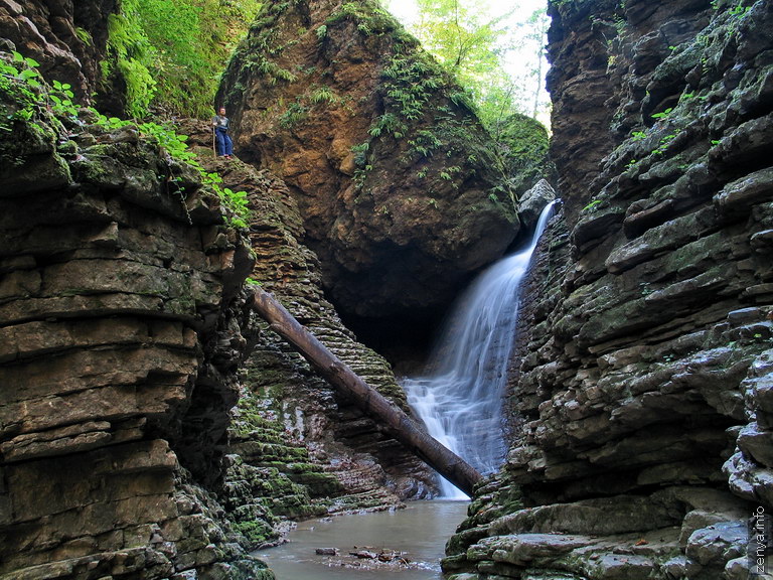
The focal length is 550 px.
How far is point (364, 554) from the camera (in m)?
7.055
